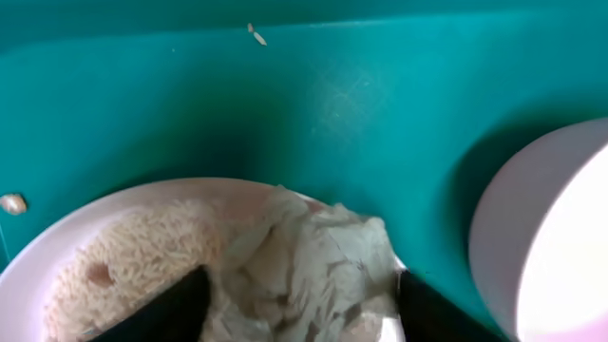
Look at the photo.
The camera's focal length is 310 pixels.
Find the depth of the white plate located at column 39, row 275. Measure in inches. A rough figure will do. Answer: 5 inches
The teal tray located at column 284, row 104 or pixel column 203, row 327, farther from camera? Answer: The teal tray located at column 284, row 104
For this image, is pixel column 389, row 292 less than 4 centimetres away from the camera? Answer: No
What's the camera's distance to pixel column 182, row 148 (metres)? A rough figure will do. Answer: 0.13 metres
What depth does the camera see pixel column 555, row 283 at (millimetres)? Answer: 141 millimetres
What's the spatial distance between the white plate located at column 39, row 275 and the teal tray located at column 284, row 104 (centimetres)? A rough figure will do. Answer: 12 centimetres
